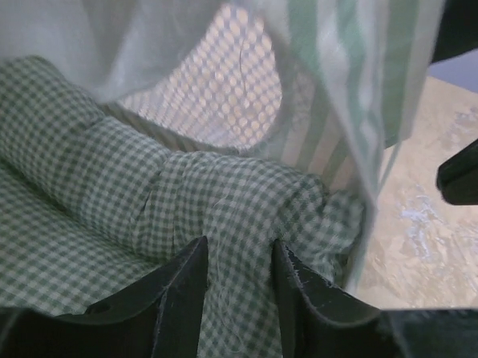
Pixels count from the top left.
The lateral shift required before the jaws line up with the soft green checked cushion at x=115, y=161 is 7.9 centimetres left.
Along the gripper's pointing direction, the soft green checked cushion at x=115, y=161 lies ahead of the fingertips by 6.4 centimetres.
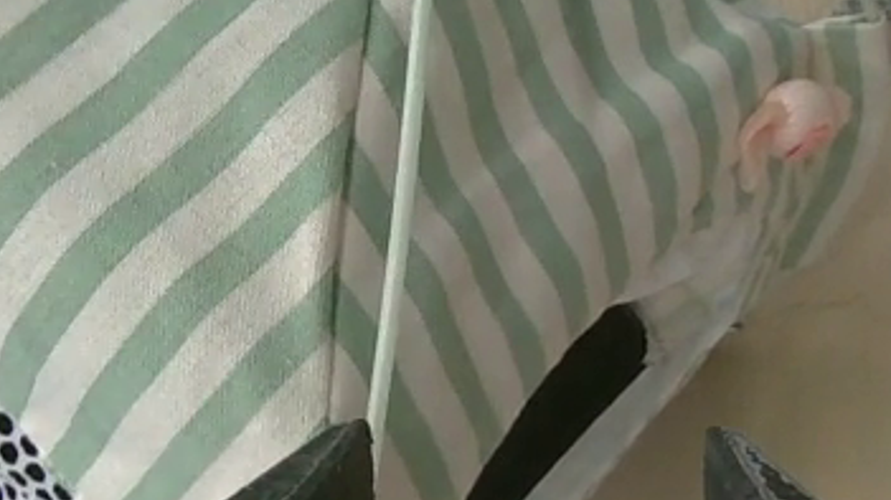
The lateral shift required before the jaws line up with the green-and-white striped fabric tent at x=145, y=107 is 7.4 centimetres left.
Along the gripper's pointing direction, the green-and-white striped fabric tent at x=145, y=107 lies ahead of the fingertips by 6.7 centimetres.
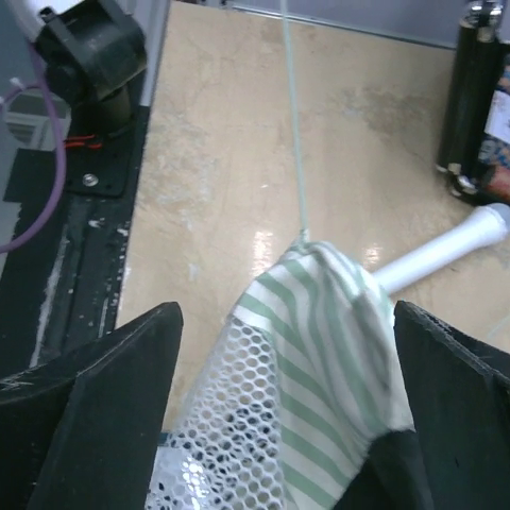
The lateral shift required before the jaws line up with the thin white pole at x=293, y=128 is 0.4 centimetres right.
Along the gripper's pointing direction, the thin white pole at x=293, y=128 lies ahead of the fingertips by 39.1 centimetres.
